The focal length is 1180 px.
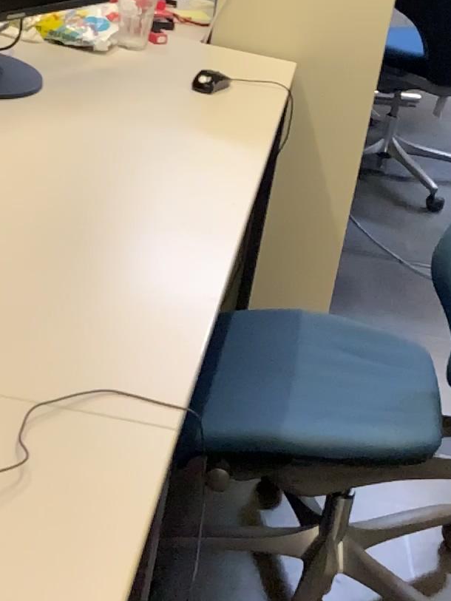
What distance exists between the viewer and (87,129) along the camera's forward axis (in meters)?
2.11

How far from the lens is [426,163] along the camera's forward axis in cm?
447

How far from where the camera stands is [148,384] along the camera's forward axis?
1.38 meters

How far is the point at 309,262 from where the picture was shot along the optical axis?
3.03m

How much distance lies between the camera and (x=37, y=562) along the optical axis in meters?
1.09

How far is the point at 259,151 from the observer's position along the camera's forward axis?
2160 millimetres

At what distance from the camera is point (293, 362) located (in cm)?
208

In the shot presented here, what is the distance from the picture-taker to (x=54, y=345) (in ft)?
4.72
